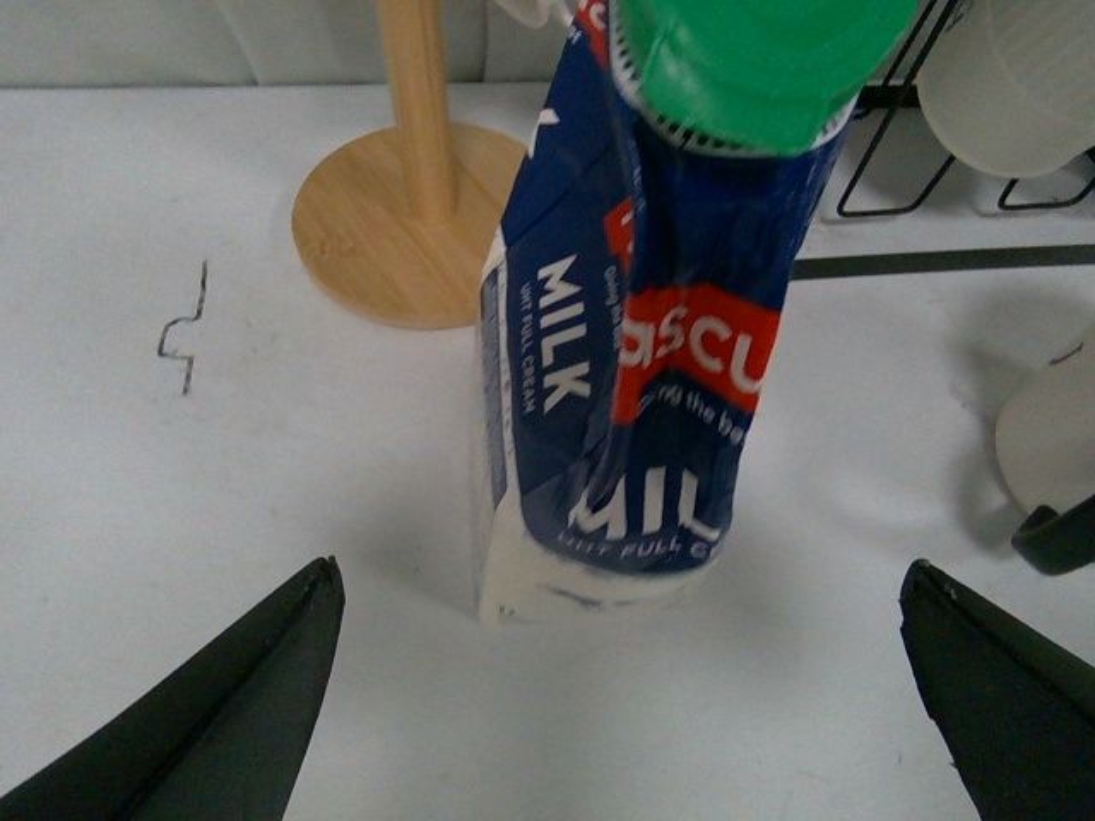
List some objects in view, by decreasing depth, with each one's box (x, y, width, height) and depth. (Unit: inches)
- wooden mug holder: [291, 0, 234, 330], 12.0 in
- white cup: [996, 325, 99, 188], 9.7 in
- white cup: [917, 0, 178, 178], 9.5 in
- blue milk carton: [476, 2, 374, 621], 3.2 in

